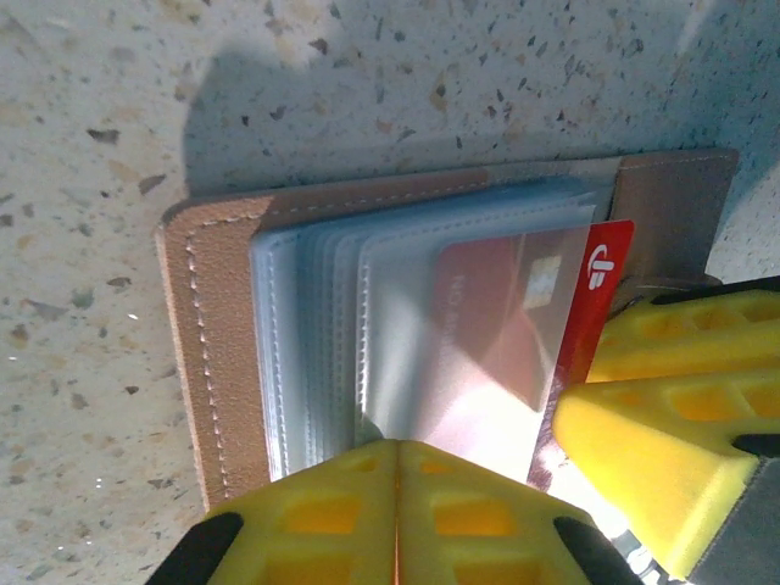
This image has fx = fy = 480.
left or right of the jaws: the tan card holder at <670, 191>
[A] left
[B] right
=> B
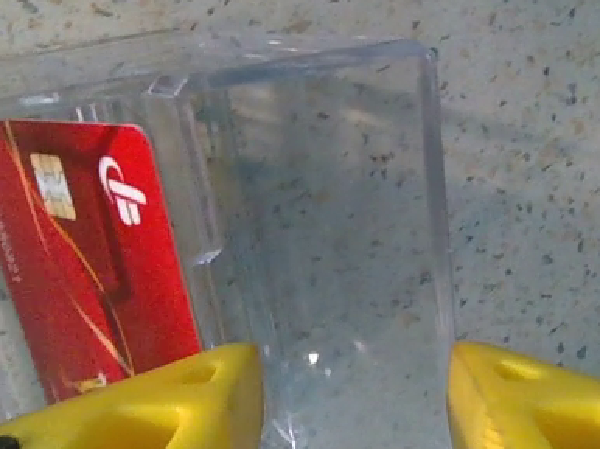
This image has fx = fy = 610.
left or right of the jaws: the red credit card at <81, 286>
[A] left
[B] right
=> A
